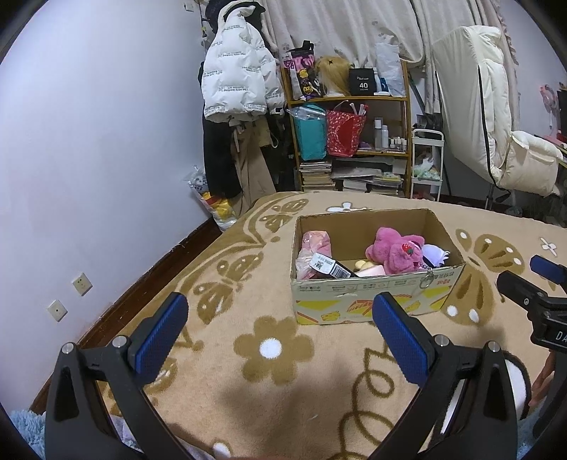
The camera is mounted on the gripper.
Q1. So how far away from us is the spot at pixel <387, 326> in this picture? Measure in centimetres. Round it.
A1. 9 cm

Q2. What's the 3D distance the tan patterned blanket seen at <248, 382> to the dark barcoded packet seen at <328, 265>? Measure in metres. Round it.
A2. 0.19 m

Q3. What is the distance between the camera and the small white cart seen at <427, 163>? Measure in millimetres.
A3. 1015 mm

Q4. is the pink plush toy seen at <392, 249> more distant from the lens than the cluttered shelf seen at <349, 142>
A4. no

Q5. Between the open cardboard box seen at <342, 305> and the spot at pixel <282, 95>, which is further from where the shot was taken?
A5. the spot at pixel <282, 95>

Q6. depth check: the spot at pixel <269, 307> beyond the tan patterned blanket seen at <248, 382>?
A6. yes

